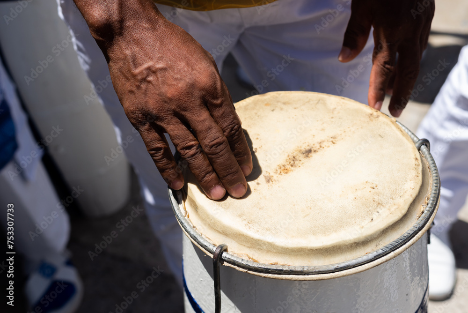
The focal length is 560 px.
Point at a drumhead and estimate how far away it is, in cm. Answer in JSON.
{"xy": [315, 183], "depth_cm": 62.9}
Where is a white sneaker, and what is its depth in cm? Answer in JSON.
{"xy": [440, 269], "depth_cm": 112.4}
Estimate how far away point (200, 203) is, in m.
0.63
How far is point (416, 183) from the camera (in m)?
0.61
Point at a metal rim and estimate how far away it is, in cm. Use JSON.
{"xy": [327, 267], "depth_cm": 56.9}
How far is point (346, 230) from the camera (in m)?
0.58
